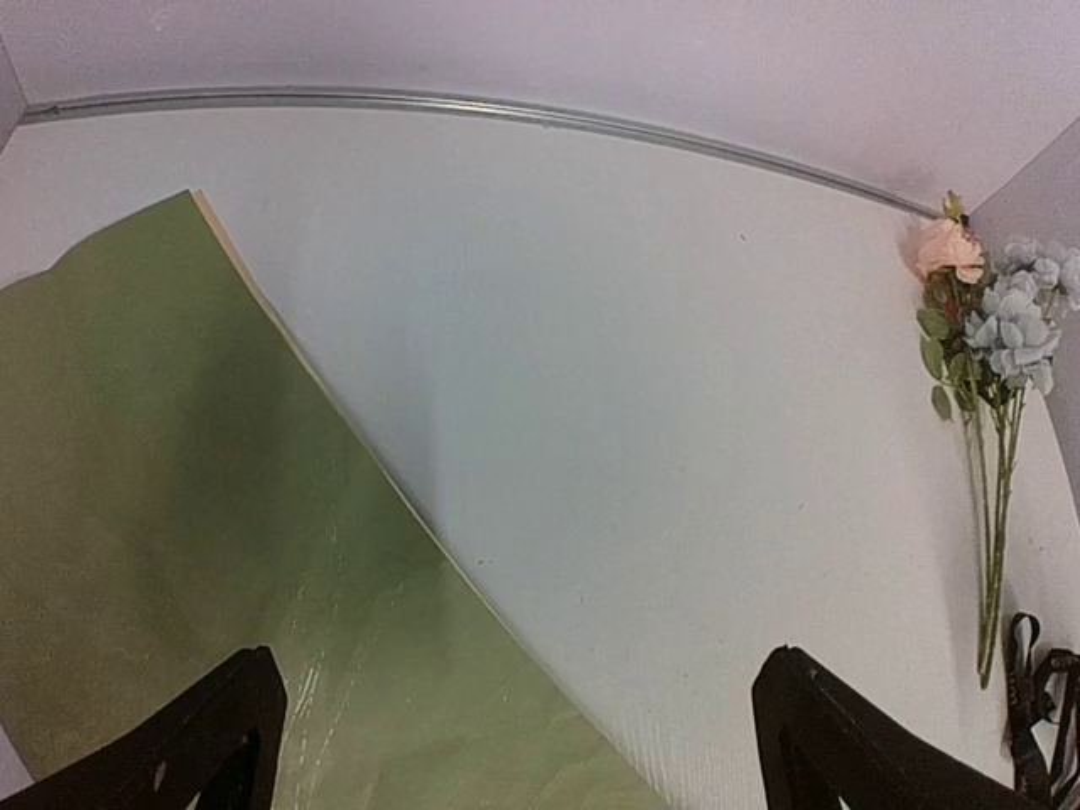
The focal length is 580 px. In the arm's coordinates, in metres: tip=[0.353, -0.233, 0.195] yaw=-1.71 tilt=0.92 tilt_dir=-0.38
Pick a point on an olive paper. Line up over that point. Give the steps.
Olive paper: at (196, 510)
Going straight down, the gripper lands at: (412, 659)
Gap right in the image ≈ -0.119 m
Gap up in the image ≈ 0.065 m
Image right, in the arm's axes = (cos(yaw), sin(yaw)) = (cos(-1.71), sin(-1.71)) = (-0.139, -0.990)
Image up, in the arm's axes = (-sin(yaw), cos(yaw)) = (0.990, -0.139)
Move = gap right × image right + gap up × image up = -0.119 × (-0.139, -0.990) + 0.065 × (0.990, -0.139) = (0.081, 0.109) m
New position = tip + move = (0.353, -0.233) + (0.081, 0.109) = (0.434, -0.124) m
Distance to move = √(0.081² + 0.109²) = 0.136 m
Lined up already (within 0.02 m)? 0.136 ≥ 0.02, so no
